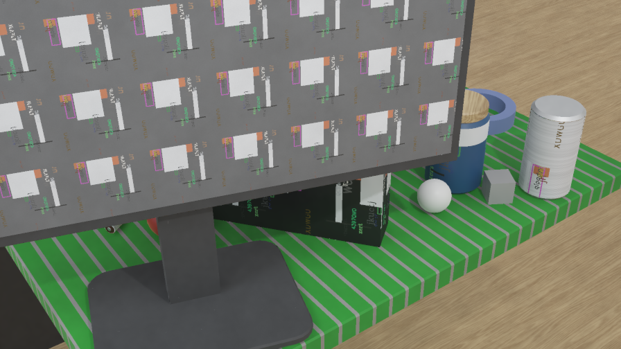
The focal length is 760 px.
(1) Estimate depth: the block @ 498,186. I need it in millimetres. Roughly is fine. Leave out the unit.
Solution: 958
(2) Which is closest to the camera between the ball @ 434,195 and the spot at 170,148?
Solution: spot at 170,148
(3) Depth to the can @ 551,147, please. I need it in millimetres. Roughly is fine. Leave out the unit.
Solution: 934
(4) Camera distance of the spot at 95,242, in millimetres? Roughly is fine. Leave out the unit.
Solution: 915
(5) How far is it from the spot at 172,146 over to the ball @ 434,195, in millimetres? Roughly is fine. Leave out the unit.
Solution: 368
